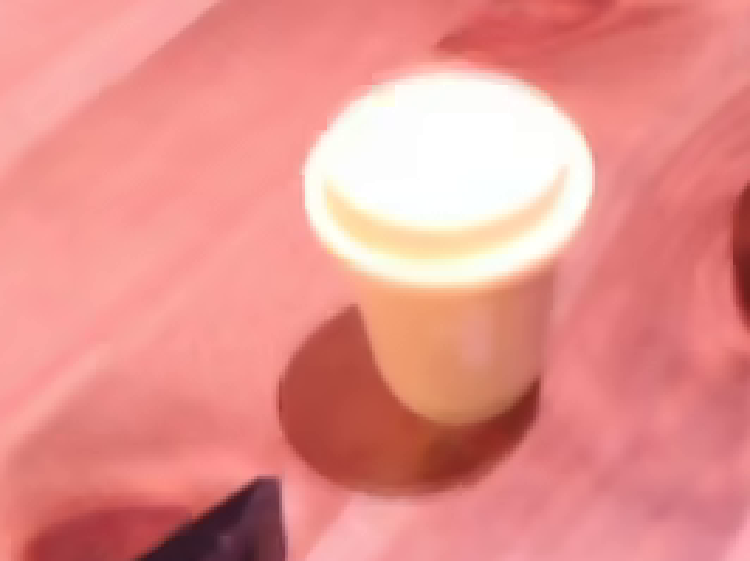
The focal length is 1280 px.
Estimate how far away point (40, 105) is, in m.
0.23
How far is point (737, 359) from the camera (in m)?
0.19
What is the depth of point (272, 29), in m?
0.25
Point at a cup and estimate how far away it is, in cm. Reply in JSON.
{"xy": [452, 179], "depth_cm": 15.3}
